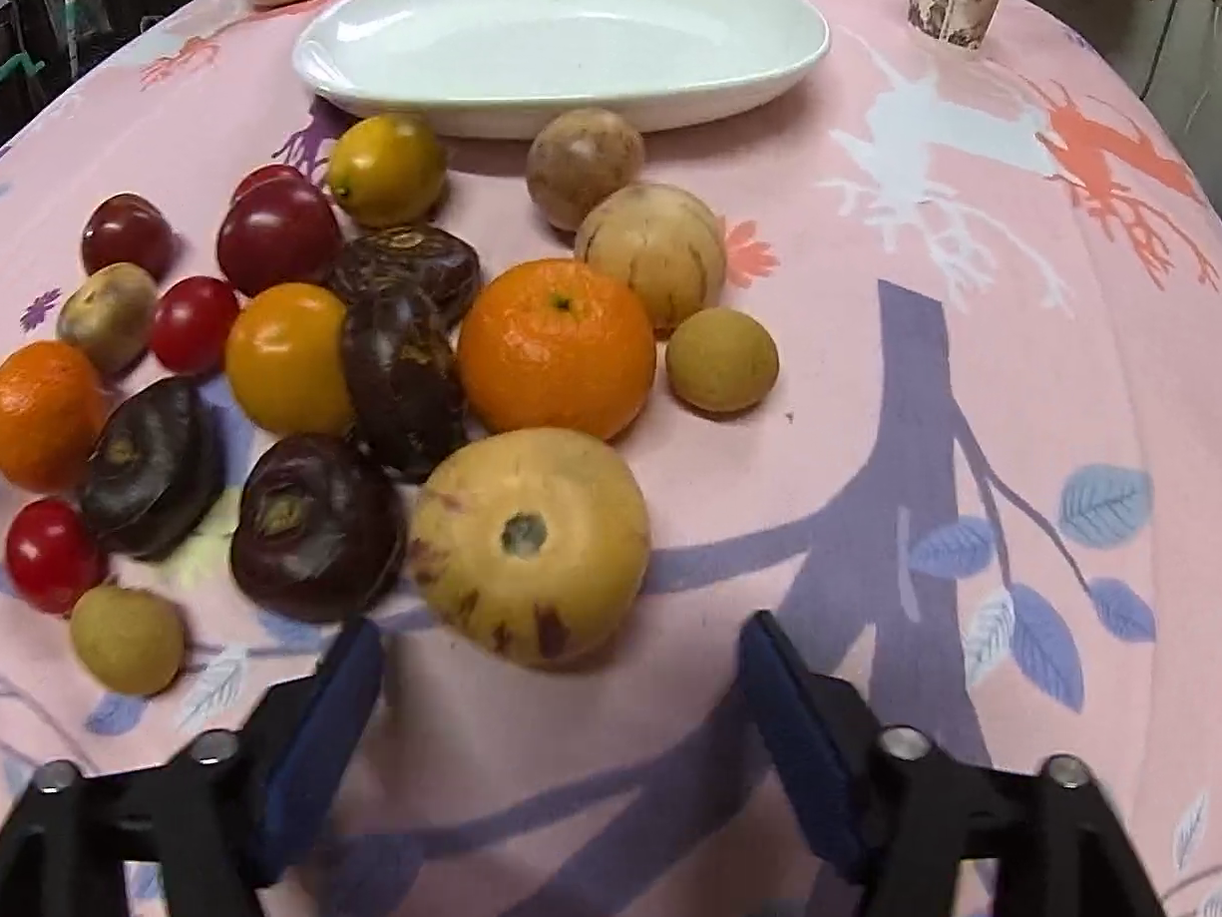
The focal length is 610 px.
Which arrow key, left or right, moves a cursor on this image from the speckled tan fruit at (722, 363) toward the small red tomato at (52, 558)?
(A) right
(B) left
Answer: B
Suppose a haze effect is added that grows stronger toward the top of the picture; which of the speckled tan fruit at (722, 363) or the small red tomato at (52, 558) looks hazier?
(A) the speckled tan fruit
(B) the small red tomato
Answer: A
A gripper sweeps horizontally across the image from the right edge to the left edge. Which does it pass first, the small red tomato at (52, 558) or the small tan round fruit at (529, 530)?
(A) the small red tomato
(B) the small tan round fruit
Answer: B
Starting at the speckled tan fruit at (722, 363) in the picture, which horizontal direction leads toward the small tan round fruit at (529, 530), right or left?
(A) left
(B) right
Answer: A
